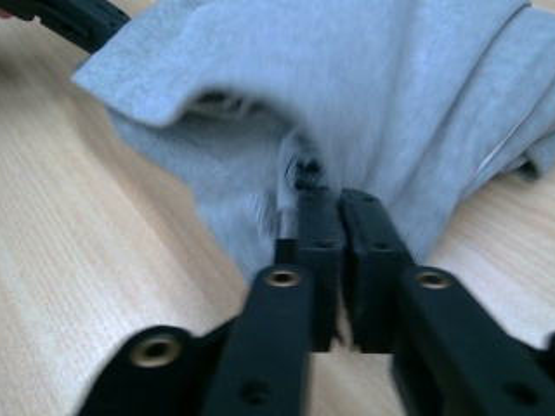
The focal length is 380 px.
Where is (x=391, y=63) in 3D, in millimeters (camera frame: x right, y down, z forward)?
(43, -55, 139)

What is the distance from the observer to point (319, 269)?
0.079 m

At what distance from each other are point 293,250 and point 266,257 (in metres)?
0.041

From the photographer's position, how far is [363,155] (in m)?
0.130

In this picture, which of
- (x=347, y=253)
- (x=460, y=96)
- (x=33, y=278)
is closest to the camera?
(x=347, y=253)

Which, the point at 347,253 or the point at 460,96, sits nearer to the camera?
the point at 347,253

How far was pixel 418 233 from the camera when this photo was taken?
13.5 cm

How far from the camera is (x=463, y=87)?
0.144 metres

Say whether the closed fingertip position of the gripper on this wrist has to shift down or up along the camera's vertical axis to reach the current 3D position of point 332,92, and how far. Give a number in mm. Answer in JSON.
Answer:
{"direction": "up", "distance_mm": 45}

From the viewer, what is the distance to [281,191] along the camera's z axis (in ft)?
0.418

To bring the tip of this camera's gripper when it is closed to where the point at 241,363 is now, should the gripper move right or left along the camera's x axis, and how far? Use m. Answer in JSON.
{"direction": "left", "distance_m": 0.022}

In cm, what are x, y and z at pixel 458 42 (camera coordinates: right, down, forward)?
(7.5, -6.8, 14.9)

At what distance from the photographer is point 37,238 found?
17.8cm

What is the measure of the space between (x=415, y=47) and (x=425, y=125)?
0.041 m

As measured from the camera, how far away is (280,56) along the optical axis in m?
0.133

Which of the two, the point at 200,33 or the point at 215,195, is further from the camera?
the point at 200,33

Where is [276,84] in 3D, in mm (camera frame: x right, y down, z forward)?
(0, -40, 122)

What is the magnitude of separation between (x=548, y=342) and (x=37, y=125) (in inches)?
9.92

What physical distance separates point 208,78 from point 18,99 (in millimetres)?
164

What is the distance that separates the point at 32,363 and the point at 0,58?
0.219 m

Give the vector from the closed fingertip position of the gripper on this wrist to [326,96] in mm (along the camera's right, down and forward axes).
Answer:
(-1, -43, 11)

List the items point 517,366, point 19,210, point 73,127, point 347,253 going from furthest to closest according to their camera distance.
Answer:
point 73,127 → point 19,210 → point 347,253 → point 517,366

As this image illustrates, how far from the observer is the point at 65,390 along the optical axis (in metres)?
0.139

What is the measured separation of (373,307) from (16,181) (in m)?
0.197

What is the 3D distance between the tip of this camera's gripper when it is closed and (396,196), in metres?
0.037

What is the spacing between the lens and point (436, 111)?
0.446ft

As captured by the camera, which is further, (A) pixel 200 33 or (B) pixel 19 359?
(A) pixel 200 33
